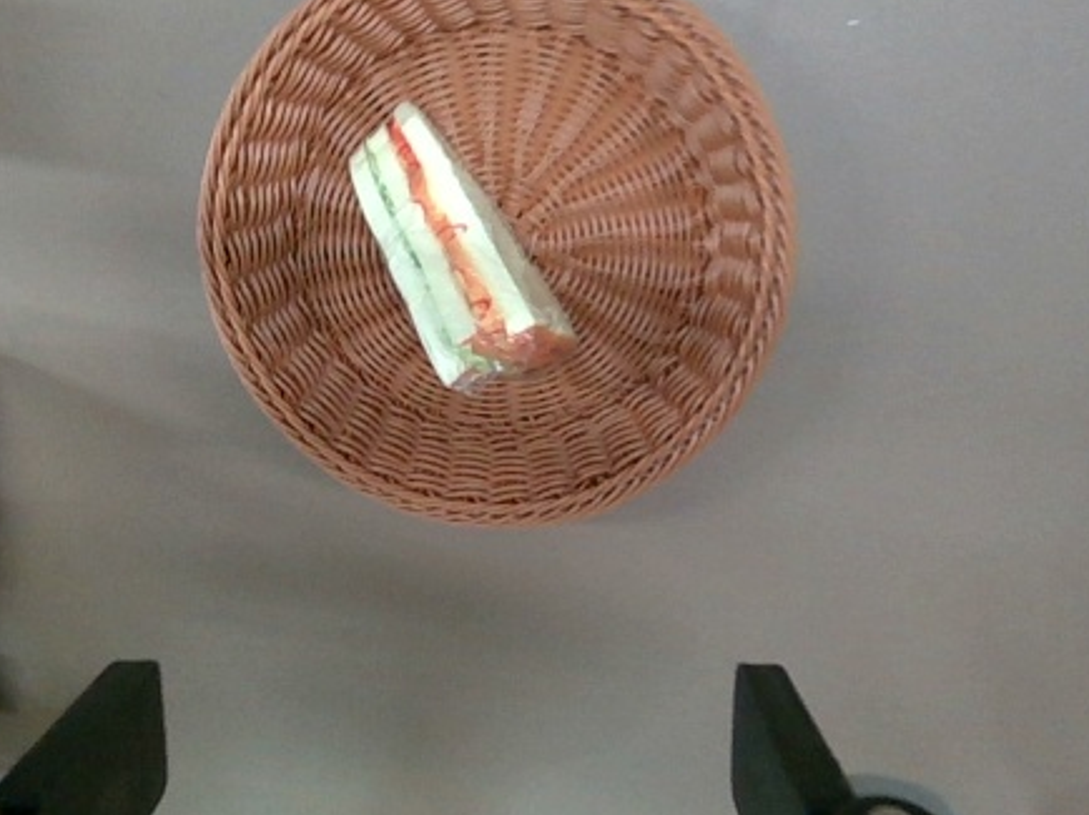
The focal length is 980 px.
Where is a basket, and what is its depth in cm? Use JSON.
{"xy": [671, 129], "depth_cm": 50.2}
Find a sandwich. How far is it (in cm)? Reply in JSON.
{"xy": [455, 254], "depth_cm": 43.5}
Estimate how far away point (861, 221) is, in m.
0.52
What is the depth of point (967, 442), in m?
0.56
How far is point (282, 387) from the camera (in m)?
0.51
